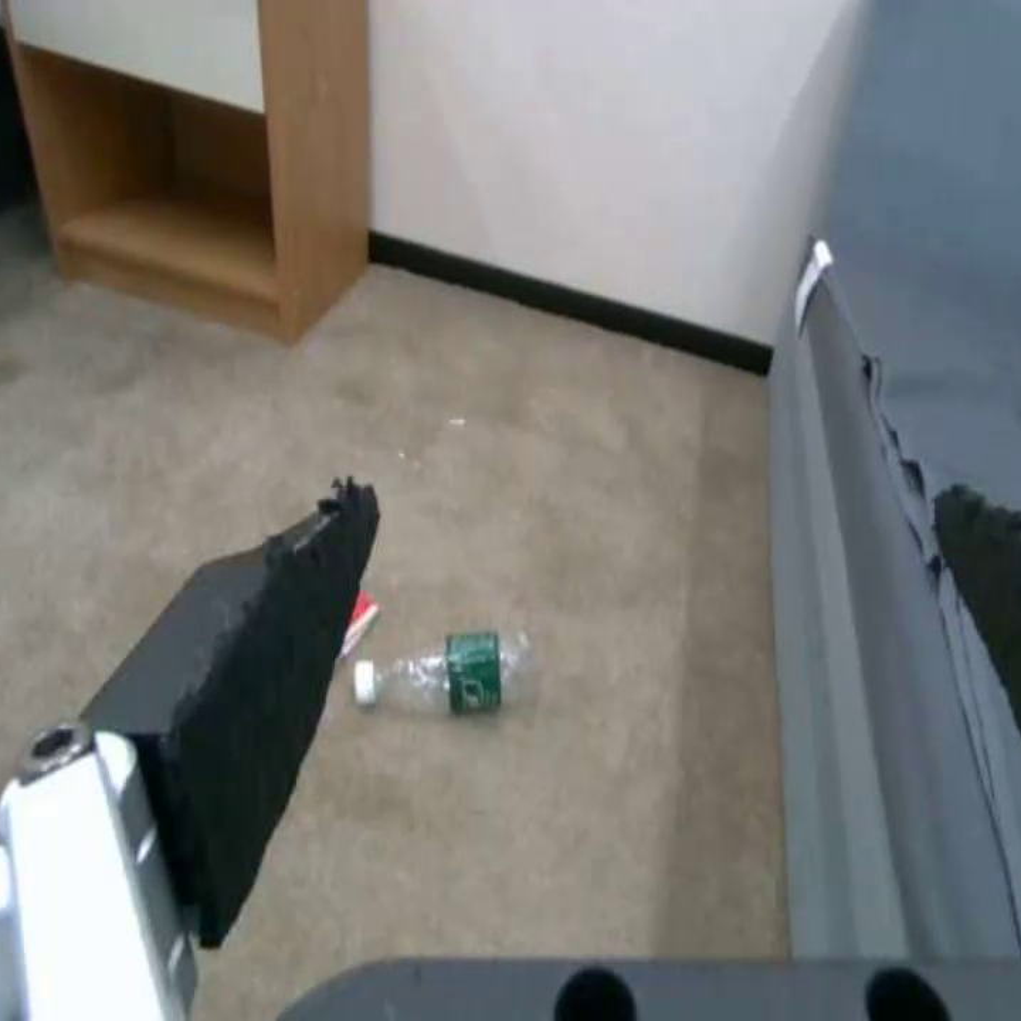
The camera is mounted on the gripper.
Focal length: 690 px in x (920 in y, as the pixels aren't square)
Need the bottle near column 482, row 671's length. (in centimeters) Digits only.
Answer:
20
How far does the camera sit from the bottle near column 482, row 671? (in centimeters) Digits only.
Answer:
71
